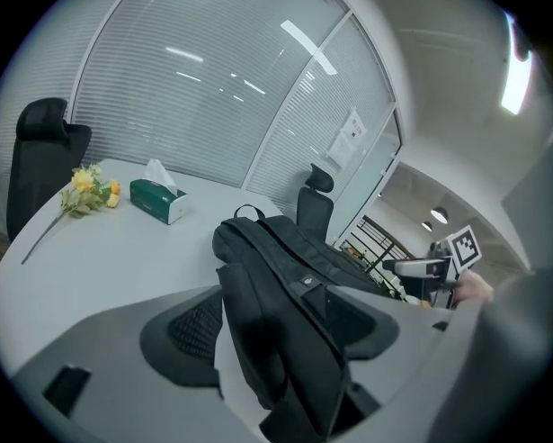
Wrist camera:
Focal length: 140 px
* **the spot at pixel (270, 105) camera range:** 0.614 m.
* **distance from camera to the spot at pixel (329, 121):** 0.825 m.
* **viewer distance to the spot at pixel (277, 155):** 0.830 m.
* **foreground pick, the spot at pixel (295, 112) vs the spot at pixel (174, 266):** The spot at pixel (174, 266).
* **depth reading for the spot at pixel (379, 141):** 1.275 m.
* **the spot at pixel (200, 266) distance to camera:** 0.272 m.
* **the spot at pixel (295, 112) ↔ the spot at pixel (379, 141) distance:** 1.295 m.
